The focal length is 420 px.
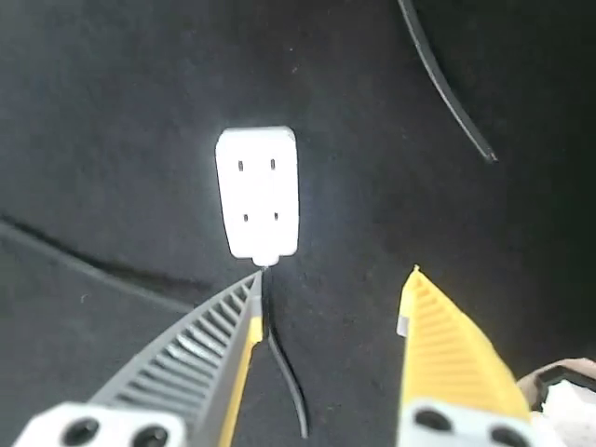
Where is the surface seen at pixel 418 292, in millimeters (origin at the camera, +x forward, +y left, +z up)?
(118, -37, -21)

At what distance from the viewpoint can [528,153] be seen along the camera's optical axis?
18.1cm

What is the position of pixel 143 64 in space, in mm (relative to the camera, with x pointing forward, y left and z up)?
(159, 54, 57)

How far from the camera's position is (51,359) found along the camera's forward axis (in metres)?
0.227

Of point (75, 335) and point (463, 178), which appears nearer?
point (463, 178)

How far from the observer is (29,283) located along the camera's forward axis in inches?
8.02

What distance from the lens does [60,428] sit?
0.233ft

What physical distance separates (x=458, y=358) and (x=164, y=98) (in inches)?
5.34

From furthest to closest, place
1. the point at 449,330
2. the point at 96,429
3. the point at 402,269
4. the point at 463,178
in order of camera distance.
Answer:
the point at 402,269, the point at 463,178, the point at 449,330, the point at 96,429

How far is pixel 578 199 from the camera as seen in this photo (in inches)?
7.53

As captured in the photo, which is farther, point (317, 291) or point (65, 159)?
point (317, 291)

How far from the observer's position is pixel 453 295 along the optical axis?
214 millimetres

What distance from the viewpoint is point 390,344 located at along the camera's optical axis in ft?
0.747

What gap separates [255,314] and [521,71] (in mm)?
139

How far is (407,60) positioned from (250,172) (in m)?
0.073

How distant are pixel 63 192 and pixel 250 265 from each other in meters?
0.088

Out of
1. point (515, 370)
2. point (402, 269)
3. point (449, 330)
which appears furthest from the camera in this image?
point (515, 370)

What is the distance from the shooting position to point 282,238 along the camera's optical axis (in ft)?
0.548

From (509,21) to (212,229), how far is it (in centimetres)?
14.4

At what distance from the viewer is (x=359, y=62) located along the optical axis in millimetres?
161

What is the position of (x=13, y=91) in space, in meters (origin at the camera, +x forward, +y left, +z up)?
(0.162, 0.104, 0.048)

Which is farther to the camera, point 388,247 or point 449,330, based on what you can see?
point 388,247
